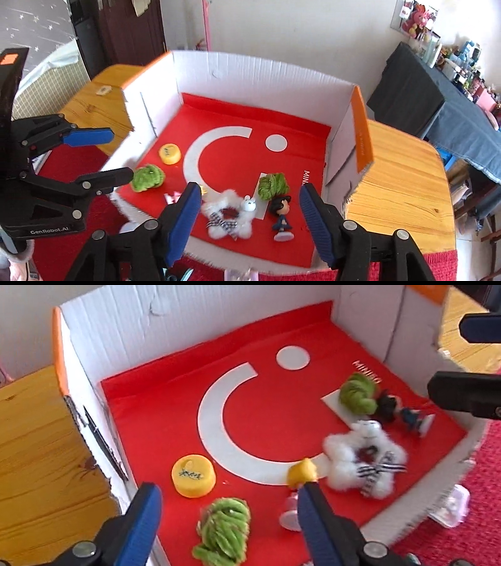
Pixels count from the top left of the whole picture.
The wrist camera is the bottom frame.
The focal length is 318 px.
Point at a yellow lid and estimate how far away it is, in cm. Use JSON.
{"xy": [194, 475], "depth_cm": 21.3}
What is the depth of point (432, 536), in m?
0.180
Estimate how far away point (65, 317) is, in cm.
20.7
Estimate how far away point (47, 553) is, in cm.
19.3
